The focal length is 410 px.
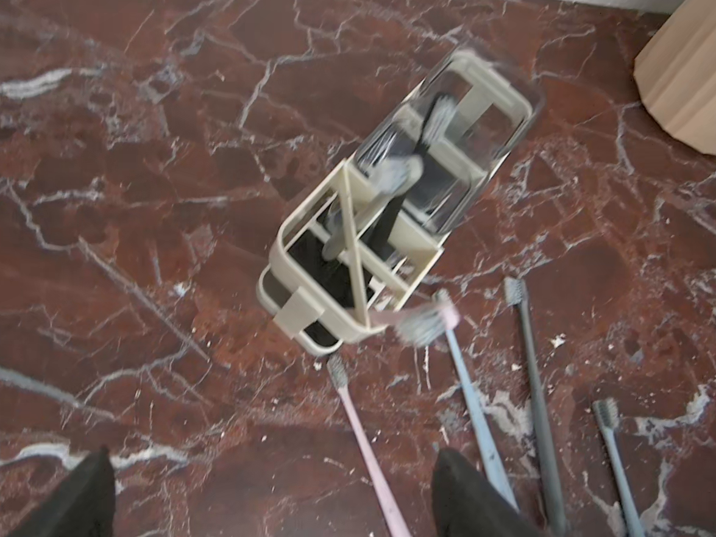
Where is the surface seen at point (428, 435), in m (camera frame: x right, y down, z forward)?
(0.050, 0.121, 0.348)

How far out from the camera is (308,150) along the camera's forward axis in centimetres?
38.3

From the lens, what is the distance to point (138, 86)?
342 mm

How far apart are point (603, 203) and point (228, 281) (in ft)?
1.278

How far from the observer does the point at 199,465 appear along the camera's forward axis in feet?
0.931

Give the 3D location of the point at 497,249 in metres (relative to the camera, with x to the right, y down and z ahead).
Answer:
(0.125, -0.018, 0.420)

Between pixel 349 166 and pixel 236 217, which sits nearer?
pixel 349 166

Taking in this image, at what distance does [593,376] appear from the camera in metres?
0.414

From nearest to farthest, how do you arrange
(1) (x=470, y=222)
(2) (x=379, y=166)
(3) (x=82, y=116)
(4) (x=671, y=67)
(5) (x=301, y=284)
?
(5) (x=301, y=284) < (2) (x=379, y=166) < (3) (x=82, y=116) < (1) (x=470, y=222) < (4) (x=671, y=67)

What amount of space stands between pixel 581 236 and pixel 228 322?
1.153ft

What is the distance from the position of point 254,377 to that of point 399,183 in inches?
6.82

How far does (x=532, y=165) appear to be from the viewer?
1.520ft

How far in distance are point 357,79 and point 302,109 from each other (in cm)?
7.2

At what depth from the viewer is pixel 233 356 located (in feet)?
1.021

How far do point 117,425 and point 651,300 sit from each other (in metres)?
0.486

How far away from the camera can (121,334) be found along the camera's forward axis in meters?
0.286

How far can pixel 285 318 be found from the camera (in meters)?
0.304

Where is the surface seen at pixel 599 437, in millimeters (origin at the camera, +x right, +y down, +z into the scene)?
(192, 128, 398)

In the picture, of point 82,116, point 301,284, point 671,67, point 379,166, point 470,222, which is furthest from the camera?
point 671,67

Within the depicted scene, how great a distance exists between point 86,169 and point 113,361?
0.154 m

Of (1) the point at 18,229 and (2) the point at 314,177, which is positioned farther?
(2) the point at 314,177

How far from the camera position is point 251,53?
0.392 m

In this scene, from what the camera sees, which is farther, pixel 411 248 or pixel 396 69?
pixel 396 69
